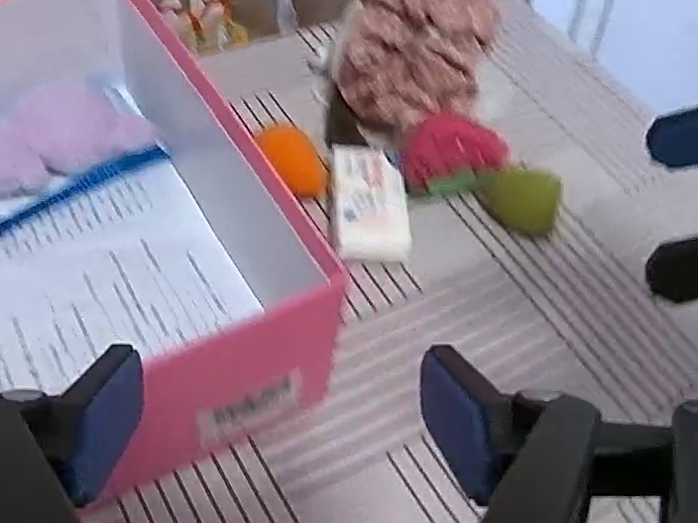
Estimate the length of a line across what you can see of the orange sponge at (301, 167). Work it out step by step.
Real span ≈ 5.2 cm
Edge pixels: (271, 124), (320, 194)
Span in pixels = √((320 - 271)² + (194 - 124)²) = 85 px
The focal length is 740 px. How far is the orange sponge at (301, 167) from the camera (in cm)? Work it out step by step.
Distance from the camera = focal length × real span / span in pixels = 740 × 5.2 / 85 = 45.3 cm
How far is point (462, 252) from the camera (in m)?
0.435
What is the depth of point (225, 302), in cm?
39.8
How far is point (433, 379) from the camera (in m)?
0.135
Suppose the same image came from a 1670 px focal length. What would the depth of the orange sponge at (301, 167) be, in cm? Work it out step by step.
Distance from the camera = focal length × real span / span in pixels = 1670 × 5.2 / 85 = 102.2 cm
